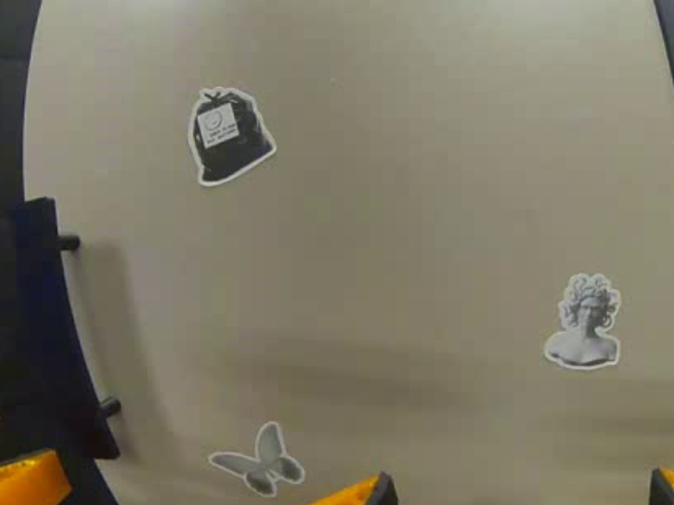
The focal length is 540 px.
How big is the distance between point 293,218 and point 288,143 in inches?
1.81

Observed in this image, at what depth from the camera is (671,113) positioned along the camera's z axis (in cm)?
21.4

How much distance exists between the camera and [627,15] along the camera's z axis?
219 millimetres

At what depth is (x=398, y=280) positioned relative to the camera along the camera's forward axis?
263 mm

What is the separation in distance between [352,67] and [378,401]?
20.2cm

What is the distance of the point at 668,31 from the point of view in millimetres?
209

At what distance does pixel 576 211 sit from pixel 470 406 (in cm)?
12.7

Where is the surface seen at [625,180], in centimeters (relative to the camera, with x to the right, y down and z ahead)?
(14.0, -4.1, 22.5)

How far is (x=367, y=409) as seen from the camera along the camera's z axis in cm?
27.1

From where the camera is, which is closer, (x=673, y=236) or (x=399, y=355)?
(x=673, y=236)

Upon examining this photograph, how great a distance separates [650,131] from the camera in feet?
0.719

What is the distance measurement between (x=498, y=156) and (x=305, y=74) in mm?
119

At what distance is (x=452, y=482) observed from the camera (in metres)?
0.260

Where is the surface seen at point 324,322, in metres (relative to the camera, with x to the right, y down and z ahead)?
(-0.008, 0.042, 0.276)

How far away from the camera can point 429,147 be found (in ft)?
0.839

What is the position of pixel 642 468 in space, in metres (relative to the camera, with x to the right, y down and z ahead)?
(0.156, 0.138, 0.225)

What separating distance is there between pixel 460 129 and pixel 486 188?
0.037 meters

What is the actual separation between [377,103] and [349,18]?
0.063 meters

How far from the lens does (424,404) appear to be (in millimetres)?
262
